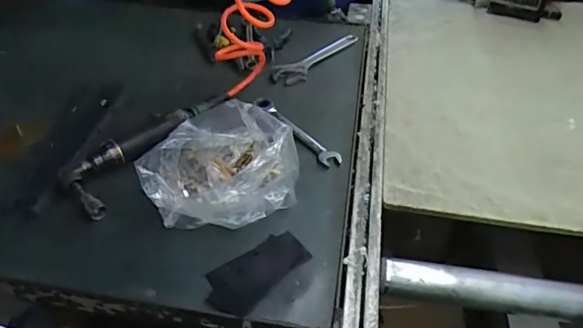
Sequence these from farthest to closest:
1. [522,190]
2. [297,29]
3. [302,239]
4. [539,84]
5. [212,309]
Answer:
[297,29]
[539,84]
[522,190]
[302,239]
[212,309]

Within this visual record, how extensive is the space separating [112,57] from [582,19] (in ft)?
3.623

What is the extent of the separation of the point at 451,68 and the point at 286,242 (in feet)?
1.796

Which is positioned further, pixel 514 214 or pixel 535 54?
pixel 535 54

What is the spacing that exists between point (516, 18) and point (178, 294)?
3.458 ft

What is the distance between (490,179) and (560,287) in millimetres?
188

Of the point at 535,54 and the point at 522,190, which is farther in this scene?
the point at 535,54

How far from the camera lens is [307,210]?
64.4 cm

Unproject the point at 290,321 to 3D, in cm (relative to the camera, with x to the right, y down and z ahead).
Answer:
(-0.1, 17.3, 53.3)

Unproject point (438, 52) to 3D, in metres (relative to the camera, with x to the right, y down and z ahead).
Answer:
(0.304, -0.229, 1.001)

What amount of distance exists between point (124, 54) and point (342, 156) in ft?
2.145

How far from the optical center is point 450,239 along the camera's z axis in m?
1.109

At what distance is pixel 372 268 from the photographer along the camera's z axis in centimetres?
59.0

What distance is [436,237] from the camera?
1.152 metres

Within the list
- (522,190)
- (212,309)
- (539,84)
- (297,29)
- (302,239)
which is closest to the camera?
(212,309)

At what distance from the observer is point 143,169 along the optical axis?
583 mm

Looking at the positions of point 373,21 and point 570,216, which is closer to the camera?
point 570,216

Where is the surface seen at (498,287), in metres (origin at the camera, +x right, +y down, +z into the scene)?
(0.253, 0.151, 0.593)

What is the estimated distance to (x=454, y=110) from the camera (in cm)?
86.2

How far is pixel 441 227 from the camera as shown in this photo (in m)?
1.161

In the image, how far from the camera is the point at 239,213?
0.584m

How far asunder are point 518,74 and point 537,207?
1.190 ft

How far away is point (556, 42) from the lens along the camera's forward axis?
1.044 m
